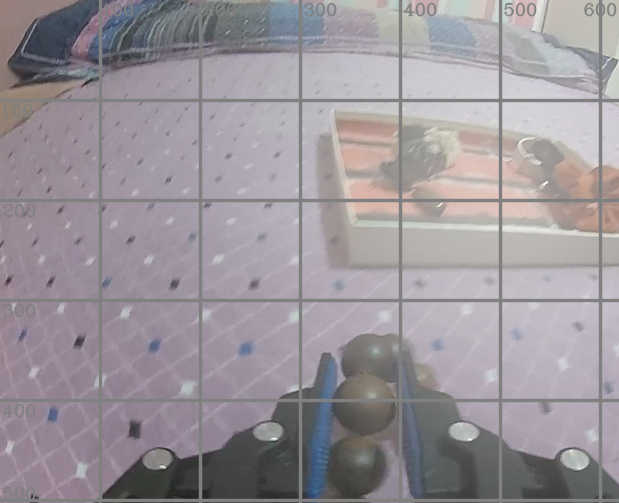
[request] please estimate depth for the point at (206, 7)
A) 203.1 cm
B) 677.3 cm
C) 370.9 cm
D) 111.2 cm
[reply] D)
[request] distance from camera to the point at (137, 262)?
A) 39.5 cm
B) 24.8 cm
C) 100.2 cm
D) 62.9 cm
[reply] B)
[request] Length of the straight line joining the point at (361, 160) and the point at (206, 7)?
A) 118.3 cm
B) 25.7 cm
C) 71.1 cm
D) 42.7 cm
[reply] A)
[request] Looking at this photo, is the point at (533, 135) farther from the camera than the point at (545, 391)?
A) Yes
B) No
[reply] A)
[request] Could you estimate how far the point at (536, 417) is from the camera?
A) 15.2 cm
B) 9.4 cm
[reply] A)
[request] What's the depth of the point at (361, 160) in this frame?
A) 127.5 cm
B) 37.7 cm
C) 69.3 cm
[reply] B)
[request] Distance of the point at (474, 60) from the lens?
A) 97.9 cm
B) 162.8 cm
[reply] A)
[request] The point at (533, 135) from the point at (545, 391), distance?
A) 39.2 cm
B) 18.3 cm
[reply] A)
